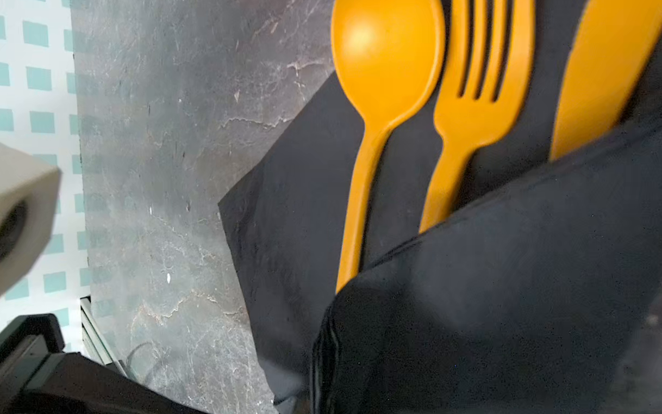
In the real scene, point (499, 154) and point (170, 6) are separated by 24.7 centimetres, point to point.
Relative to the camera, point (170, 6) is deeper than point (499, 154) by 15.3 centimetres.
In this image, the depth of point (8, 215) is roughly 8.2 centimetres.
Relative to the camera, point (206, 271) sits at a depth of 23.9 centimetres.
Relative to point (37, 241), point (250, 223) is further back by 9.4 centimetres.
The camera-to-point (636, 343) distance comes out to 8.1 centimetres.
